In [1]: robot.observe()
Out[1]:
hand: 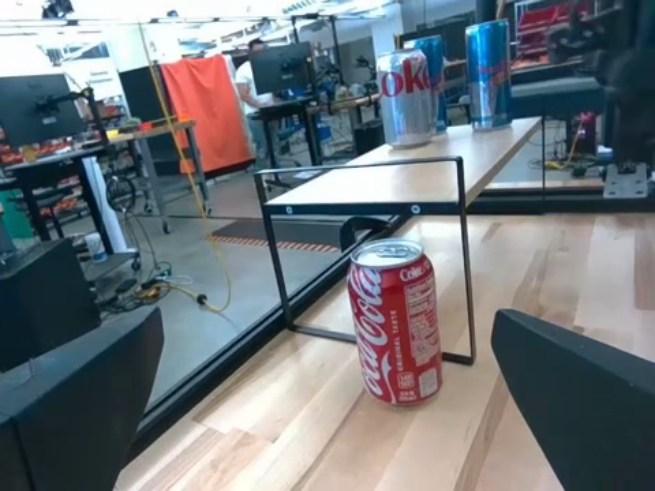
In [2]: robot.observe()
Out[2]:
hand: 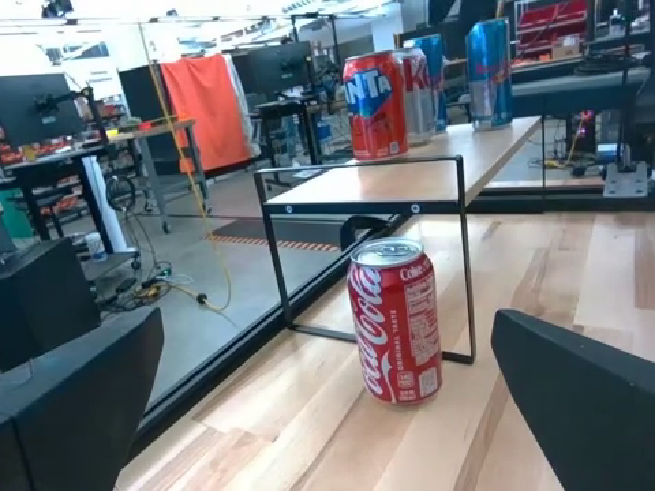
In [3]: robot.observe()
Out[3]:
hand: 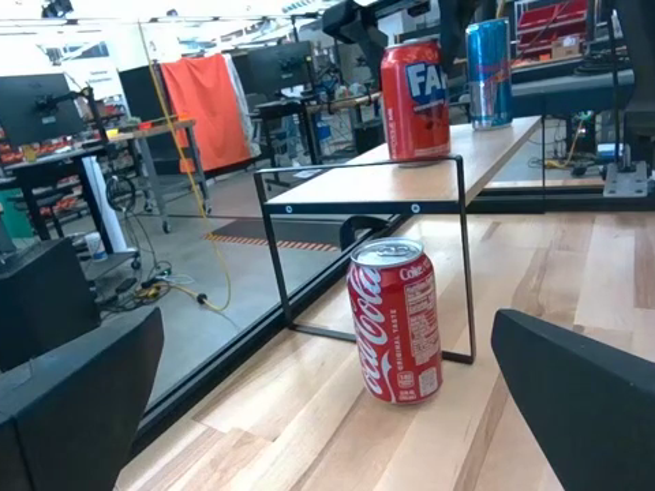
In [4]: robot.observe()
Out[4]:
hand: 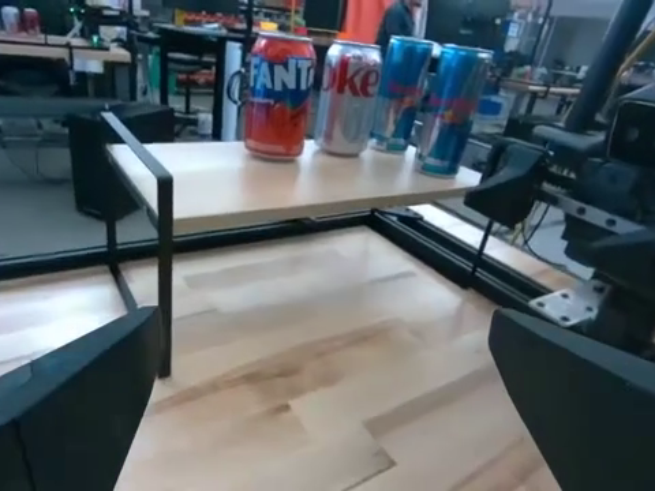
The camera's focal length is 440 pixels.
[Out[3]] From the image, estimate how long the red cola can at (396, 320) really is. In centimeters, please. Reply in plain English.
close to 13.0 centimeters
